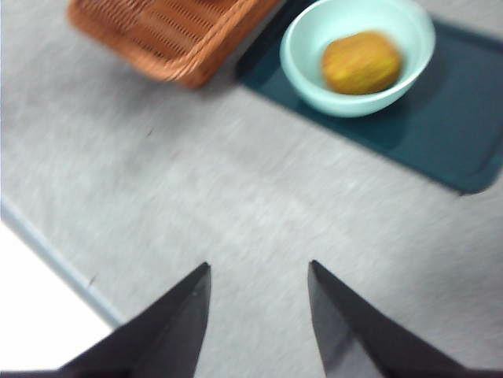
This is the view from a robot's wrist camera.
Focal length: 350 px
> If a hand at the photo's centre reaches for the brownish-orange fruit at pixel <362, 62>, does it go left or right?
right
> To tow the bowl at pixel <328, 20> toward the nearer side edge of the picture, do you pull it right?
yes
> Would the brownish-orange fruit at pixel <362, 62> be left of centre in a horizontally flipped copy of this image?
yes
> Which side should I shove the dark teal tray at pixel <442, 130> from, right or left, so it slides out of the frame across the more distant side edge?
right
